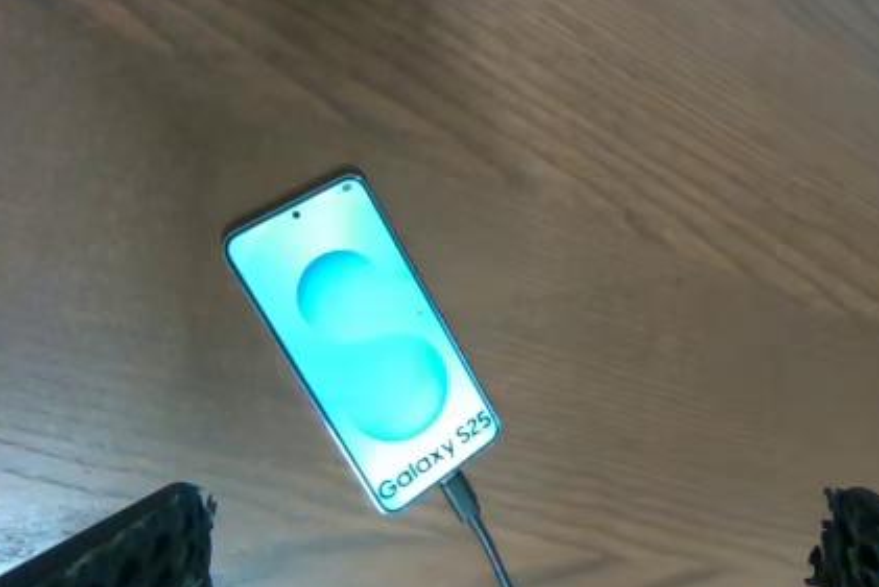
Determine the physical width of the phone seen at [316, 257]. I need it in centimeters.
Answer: 6.8 cm
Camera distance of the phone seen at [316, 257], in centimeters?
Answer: 29.8 cm
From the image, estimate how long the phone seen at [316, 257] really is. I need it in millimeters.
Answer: 145 mm
